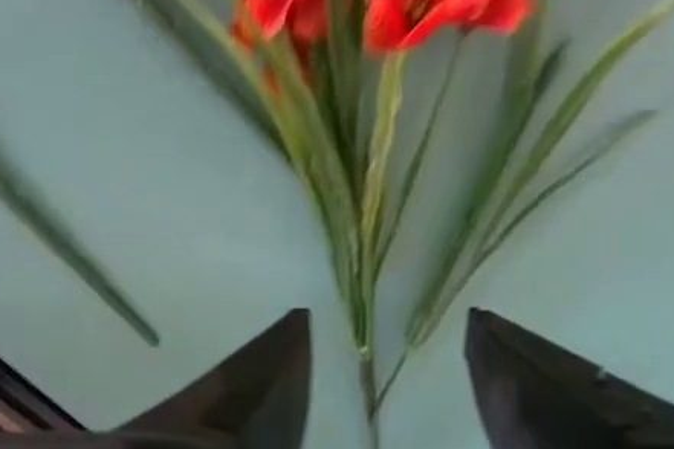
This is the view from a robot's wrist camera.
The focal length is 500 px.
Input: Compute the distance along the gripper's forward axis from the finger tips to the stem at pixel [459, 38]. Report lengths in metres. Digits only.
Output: 0.076
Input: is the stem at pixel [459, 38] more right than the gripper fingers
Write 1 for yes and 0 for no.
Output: 1
